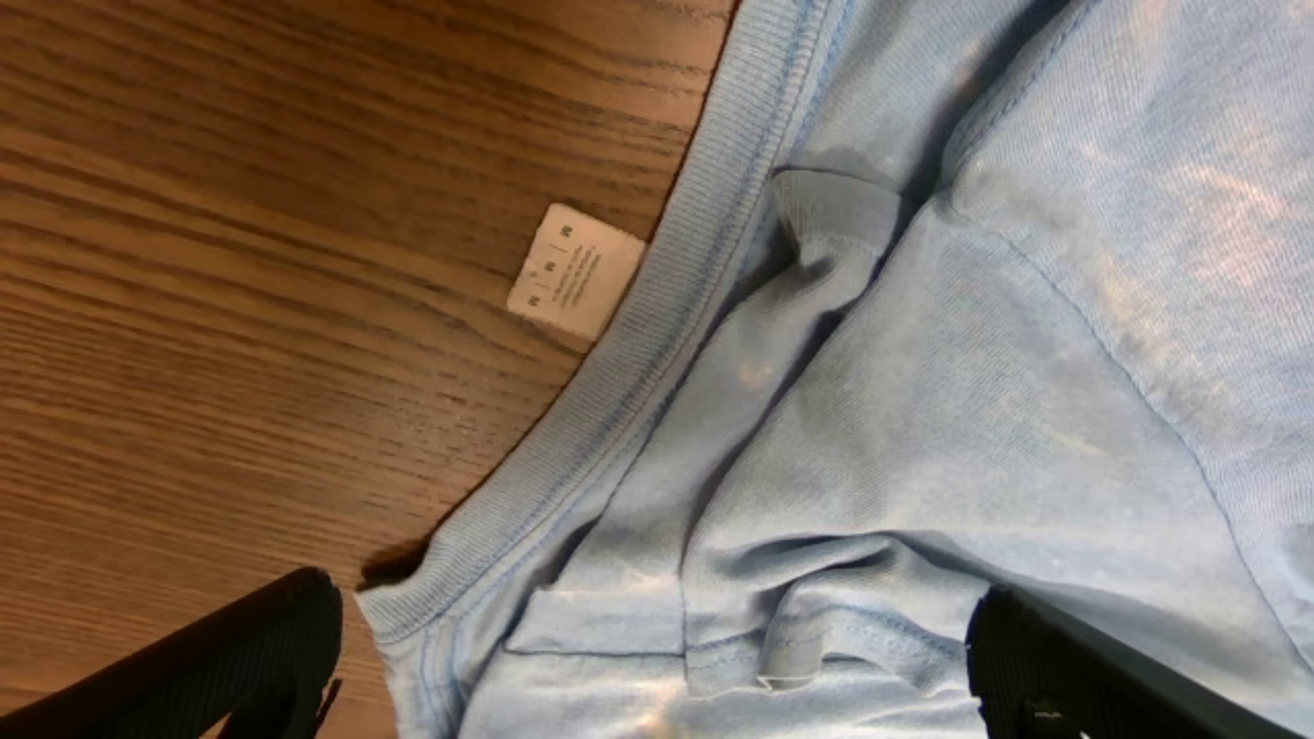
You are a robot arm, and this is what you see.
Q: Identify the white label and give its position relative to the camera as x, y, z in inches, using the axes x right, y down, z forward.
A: -0.7, -0.9, 5.8
